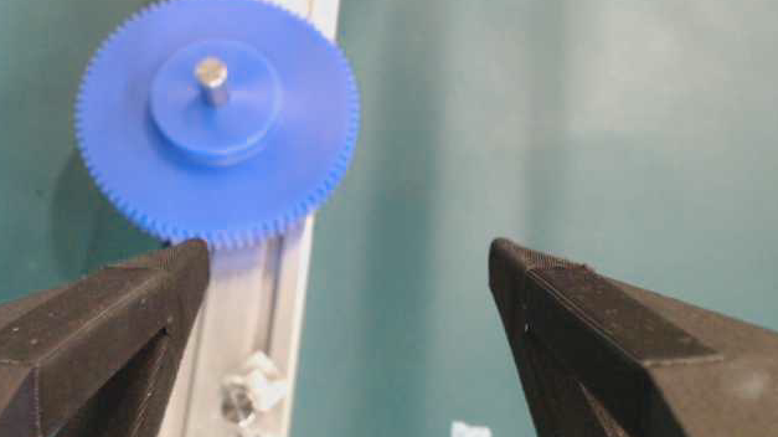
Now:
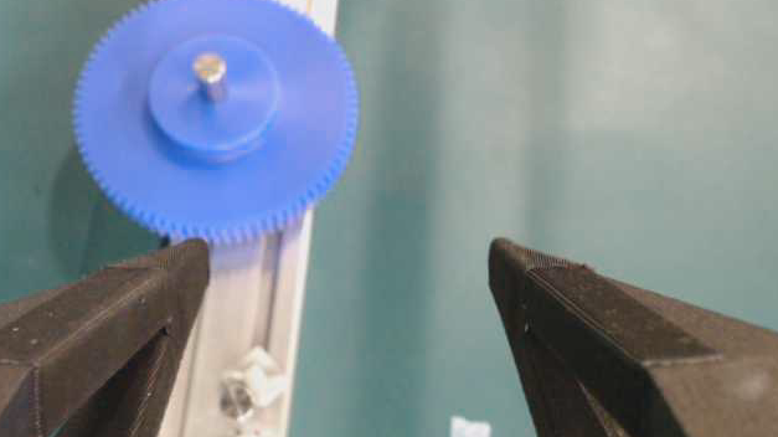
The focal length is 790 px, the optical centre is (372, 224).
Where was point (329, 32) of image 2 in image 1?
[330, 37]
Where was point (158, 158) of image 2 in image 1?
[159, 162]
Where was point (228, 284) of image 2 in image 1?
[229, 286]
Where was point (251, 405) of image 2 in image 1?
[252, 410]
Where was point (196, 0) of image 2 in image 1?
[198, 4]
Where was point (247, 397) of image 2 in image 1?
[248, 402]
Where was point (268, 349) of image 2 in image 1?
[269, 353]
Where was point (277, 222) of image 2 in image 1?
[278, 226]
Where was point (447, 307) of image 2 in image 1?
[447, 310]
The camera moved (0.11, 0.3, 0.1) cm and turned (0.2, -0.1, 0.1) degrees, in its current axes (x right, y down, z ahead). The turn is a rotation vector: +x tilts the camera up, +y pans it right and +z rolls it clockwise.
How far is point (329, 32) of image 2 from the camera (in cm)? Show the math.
Match in image 1: (330, 37)
Lens distortion: small
Corrected for the turn = (330, 37) rotated by (-0.2, 0.1, -0.1) degrees = (331, 40)
Parallax in y = 40 − 32 = 8 px, too small to triangulate
Estimated depth ≈ 40.2 cm
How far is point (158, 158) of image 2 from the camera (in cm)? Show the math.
Match in image 1: (159, 162)
Lens distortion: small
Corrected for the turn = (159, 162) rotated by (-0.2, 0.1, -0.1) degrees = (160, 165)
Parallax in y = 165 − 158 = 7 px, too small to triangulate
Estimated depth ≈ 34.1 cm
